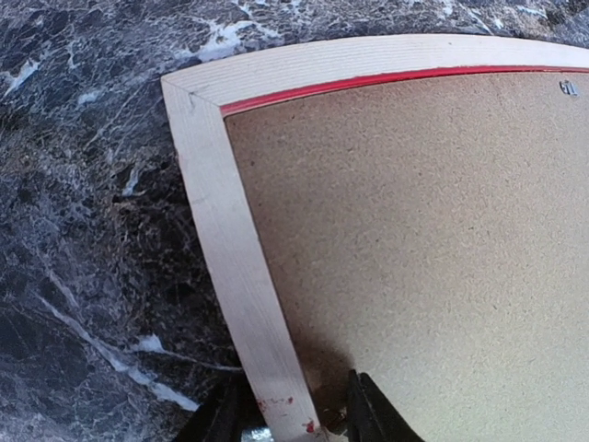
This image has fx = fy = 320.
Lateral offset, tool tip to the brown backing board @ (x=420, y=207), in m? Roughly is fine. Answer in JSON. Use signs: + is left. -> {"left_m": -0.04}
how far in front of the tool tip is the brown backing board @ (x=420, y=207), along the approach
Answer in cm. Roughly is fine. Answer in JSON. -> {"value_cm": 4}
